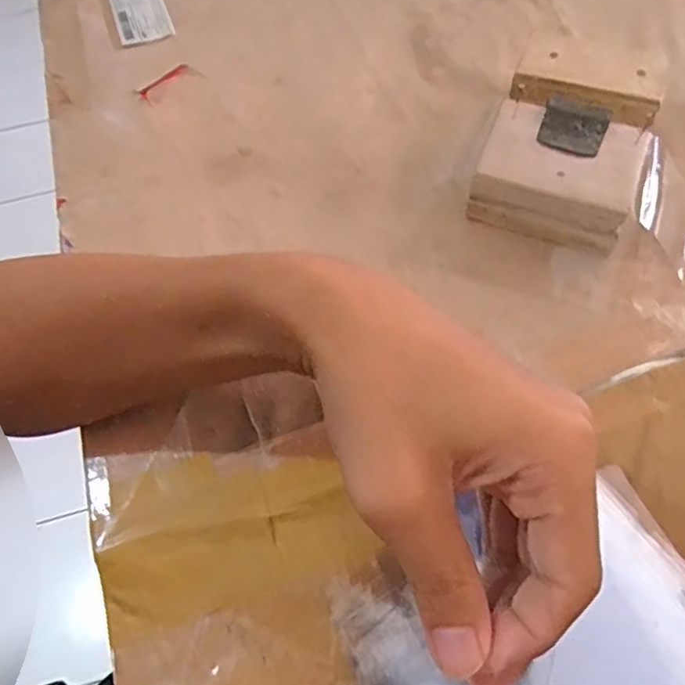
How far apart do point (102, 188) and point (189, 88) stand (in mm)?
102

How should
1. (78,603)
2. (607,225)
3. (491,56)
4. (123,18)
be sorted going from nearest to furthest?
1. (607,225)
2. (491,56)
3. (123,18)
4. (78,603)

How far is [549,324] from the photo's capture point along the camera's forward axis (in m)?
0.302

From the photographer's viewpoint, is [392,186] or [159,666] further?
[392,186]

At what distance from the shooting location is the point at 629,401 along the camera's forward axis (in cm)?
27.7

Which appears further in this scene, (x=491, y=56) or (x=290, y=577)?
(x=491, y=56)

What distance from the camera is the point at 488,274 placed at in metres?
0.324

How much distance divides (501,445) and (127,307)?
148mm

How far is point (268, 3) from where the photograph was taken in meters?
0.523

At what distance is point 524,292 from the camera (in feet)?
1.031

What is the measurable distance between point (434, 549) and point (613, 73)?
1.000ft

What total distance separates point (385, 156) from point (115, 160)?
174 mm

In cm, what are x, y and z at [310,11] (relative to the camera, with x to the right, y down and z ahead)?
(-2.7, -27.9, 51.5)

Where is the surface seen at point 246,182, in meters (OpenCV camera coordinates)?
(-0.060, -0.101, 0.388)

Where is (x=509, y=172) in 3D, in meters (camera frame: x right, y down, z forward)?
(0.084, -0.086, 0.308)

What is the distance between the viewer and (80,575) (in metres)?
0.558

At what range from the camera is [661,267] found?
315 millimetres

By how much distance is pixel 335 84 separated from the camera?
44.4 cm

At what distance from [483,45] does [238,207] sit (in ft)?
0.710

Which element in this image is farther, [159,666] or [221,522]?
[221,522]

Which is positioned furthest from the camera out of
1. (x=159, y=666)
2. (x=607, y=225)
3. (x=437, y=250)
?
(x=437, y=250)

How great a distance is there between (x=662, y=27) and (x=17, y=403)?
486 mm

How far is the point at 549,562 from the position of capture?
0.572 feet
